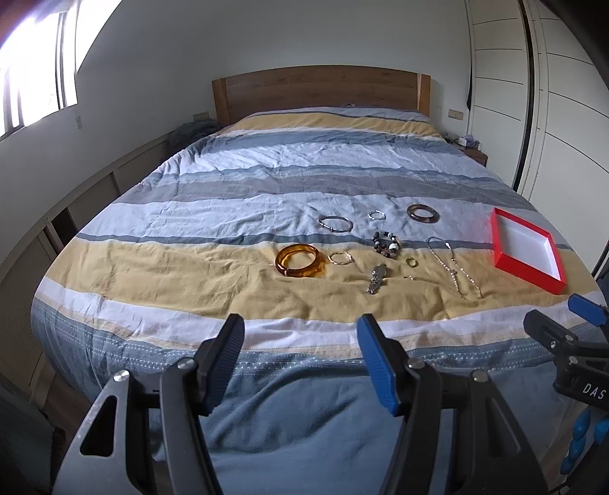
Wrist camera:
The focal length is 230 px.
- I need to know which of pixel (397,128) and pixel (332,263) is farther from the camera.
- Pixel (397,128)
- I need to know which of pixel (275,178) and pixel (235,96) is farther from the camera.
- Pixel (235,96)
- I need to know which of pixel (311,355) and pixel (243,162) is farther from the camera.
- Pixel (243,162)
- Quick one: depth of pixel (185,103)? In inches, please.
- 64.4 inches
